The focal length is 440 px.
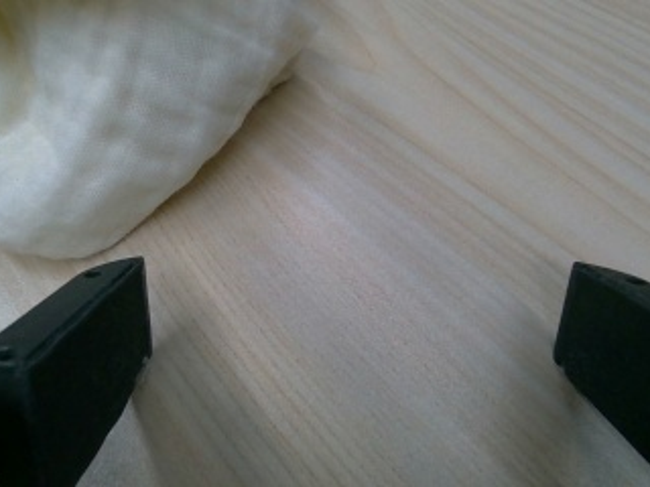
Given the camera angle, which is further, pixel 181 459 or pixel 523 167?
pixel 523 167

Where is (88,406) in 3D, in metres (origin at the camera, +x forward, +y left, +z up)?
(0.060, 0.033, -0.023)

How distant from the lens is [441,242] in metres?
0.111

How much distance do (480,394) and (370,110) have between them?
0.083 metres

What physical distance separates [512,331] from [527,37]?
104 mm

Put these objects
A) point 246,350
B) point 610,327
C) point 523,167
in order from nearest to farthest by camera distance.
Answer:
point 610,327
point 246,350
point 523,167

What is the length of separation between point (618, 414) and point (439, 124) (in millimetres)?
86

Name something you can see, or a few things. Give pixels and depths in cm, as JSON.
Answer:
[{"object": "cloth", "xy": [72, 132], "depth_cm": 9.4}]

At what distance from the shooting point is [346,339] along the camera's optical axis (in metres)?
0.099

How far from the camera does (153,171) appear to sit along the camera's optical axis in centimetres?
10.4

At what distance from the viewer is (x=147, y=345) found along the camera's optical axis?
84 millimetres

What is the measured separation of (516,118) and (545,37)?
40 millimetres

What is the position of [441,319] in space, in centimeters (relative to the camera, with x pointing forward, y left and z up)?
(10.2, -2.7, -1.7)

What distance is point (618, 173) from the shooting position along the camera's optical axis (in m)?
0.123

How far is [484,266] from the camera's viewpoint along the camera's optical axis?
0.356ft

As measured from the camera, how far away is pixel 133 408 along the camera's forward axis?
0.299ft

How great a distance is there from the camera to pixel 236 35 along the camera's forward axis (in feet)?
0.326

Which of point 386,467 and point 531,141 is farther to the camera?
point 531,141
